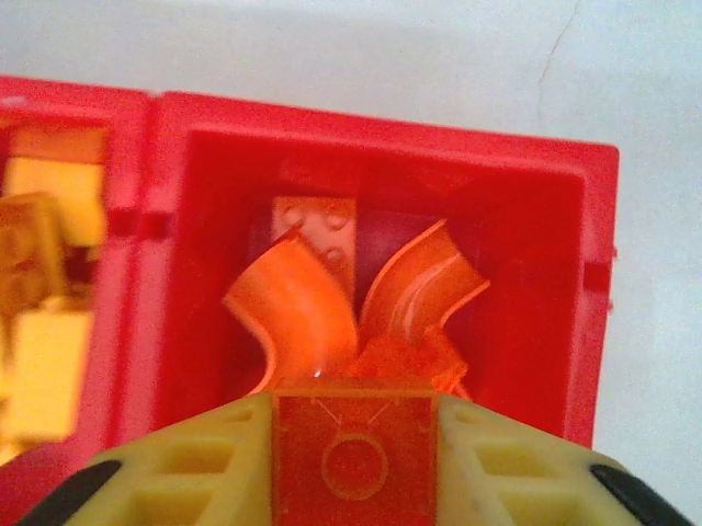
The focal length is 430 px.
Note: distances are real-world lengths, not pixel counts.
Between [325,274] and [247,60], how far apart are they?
109 millimetres

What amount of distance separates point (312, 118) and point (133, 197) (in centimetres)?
4.9

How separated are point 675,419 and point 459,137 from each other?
6.62 inches

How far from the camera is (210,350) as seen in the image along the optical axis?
0.139 meters

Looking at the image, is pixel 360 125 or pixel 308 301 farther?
pixel 308 301

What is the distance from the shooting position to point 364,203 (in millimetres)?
169

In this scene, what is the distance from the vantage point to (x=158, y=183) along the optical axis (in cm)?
10.6

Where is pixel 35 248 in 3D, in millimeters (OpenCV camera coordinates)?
(-107, -5, 145)

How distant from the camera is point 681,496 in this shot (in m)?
0.183

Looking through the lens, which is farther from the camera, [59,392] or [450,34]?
[450,34]

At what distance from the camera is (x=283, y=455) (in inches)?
3.14

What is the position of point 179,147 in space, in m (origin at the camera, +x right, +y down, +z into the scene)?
(-0.042, -0.029, 0.106)

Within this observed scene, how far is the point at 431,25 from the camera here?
19.0cm

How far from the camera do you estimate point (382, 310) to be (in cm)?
16.2

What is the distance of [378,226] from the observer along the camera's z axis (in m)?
0.181

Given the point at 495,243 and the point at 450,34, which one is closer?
the point at 495,243

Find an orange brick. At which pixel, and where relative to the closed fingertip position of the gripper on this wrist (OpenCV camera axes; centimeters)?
(354, 449), offset (0.0, 0.1, -1.4)
